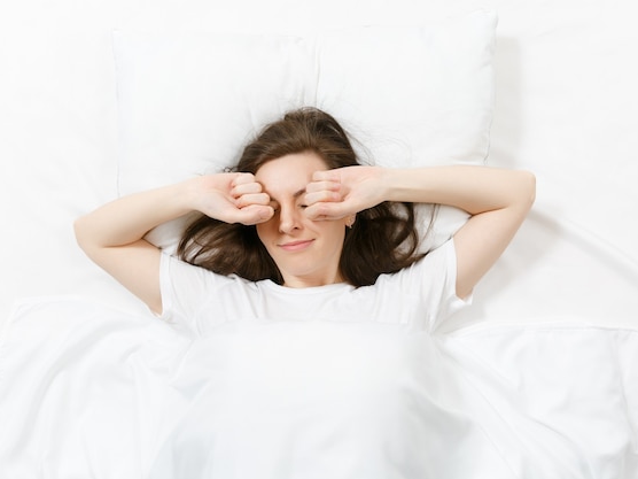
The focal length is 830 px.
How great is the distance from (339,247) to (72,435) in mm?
562

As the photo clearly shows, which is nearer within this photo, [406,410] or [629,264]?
[406,410]

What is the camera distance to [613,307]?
1.50 meters

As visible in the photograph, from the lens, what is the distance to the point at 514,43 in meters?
1.69

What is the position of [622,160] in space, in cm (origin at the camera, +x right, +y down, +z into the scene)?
(58, -15, 159)

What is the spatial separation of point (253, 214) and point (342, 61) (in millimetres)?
382

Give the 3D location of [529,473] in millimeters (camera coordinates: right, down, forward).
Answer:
(332, 369, 1315)

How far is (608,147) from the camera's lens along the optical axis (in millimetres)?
1604

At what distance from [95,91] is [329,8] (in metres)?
0.50

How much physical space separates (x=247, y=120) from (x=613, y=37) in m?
0.76

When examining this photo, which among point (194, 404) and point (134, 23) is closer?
point (194, 404)

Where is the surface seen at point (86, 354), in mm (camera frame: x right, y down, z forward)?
(-412, 203, 1477)

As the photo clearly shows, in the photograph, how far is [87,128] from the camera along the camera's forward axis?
5.41ft

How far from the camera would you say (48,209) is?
160cm

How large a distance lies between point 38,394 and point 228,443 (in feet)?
1.33

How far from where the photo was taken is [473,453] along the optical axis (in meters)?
1.31

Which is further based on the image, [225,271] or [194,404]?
[225,271]

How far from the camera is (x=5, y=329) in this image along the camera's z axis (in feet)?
4.87

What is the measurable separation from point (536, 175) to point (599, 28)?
0.35m

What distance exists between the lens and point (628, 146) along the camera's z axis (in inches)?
63.0

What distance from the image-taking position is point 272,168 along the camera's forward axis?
145 cm
